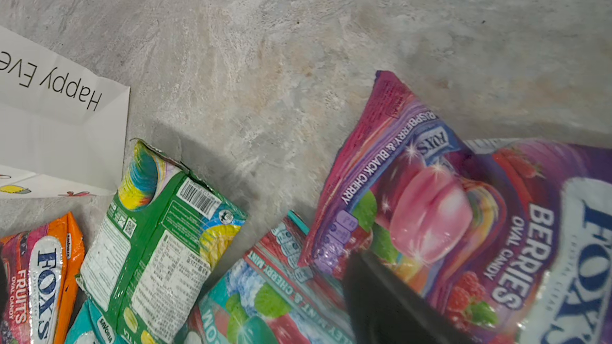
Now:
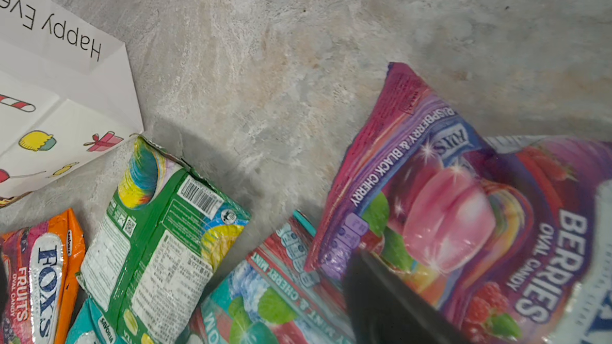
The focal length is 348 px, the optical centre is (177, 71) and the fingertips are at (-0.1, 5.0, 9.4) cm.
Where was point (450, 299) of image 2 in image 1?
[433, 289]
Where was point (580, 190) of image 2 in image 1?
[548, 186]
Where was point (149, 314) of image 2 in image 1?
[149, 312]
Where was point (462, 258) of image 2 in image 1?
[443, 249]
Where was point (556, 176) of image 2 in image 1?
[526, 173]
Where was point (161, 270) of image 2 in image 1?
[161, 268]
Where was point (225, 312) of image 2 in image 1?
[223, 308]
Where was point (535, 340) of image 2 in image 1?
[510, 326]
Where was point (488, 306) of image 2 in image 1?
[468, 295]
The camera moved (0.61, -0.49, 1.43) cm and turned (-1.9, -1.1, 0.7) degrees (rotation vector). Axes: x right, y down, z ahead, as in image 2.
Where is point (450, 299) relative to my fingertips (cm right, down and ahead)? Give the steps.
In image 1: (433, 289)
Lens distortion: small
Corrected for the turn = (433, 289) rotated by (1.9, 1.1, -0.7) degrees = (441, 273)
Parallax in y = 273 - 299 = -26 px
Pixels from centre = 273 - 71 = 202 px
Depth = (focal length × move down - pixels from centre × move ahead) / parallax = (348 × (-0.49) - 202 × 1.43) / (-26) = (-170.52 - 288.86) / (-26) = -459.38 / (-26) = 17.7 cm
Right of the camera ≈ 14.0 cm
Down from the camera ≈ 10.9 cm
Offset = (right, down, depth) - fingertips = (14.0, 10.9, 17.7) - (-0.1, 5.0, 9.4) = (14.1, 5.9, 8.3) cm
Between the fingers? no
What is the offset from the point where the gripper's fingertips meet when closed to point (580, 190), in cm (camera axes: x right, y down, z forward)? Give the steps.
In image 1: (548, 186)
Lens distortion: small
Corrected for the turn = (548, 186) rotated by (1.9, 1.1, -0.7) degrees = (560, 171)
Parallax in x = 560 - 580 = -20 px
Pixels from centre = 560 - 177 = 383 px
Depth = (focal length × move right - pixels from centre × move ahead) / parallax = (348 × 0.61 - 383 × 1.43) / (-20) = (212.28 - 547.69) / (-20) = -335.41 / (-20) = 16.8 cm
Right of the camera ≈ 19.6 cm
Down from the camera ≈ 5.4 cm
Offset = (right, down, depth) - fingertips = (19.6, 5.4, 16.8) - (-0.1, 5.0, 9.4) = (19.7, 0.4, 7.4) cm
Between the fingers? no
